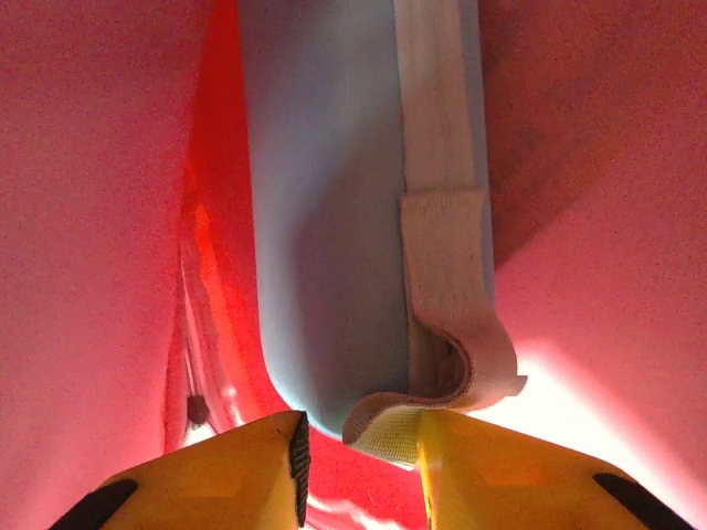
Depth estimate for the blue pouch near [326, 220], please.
104 mm
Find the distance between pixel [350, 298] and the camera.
102 mm
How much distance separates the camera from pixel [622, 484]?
60 mm
